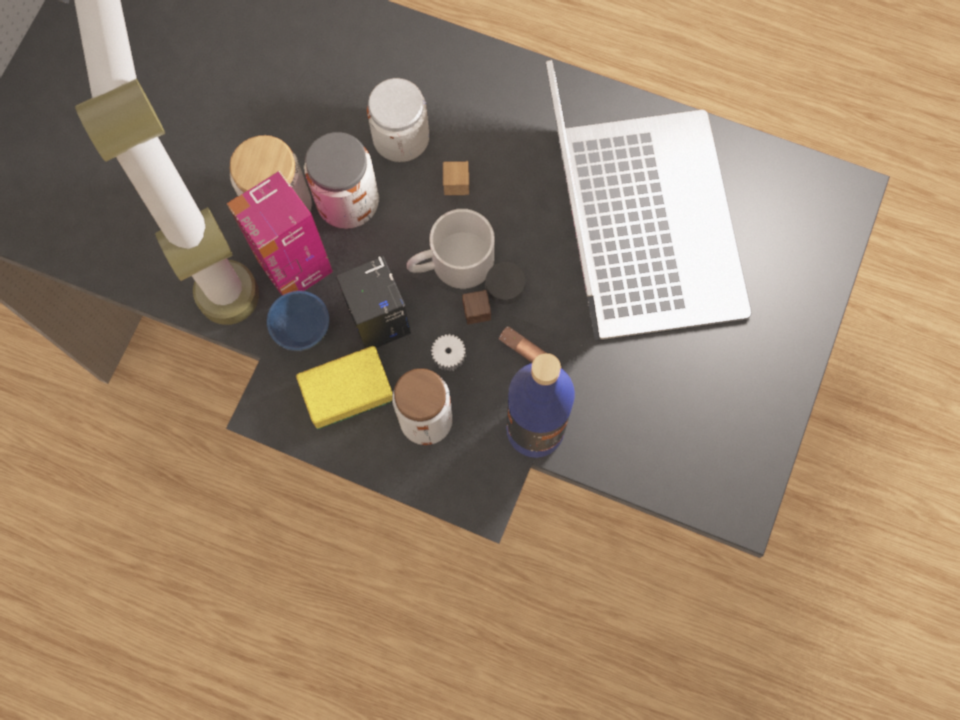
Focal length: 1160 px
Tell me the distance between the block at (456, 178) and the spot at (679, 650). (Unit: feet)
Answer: 3.7 ft.
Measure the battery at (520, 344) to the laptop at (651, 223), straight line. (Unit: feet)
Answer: 0.8 ft.
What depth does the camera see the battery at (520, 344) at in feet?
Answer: 5.0 ft.
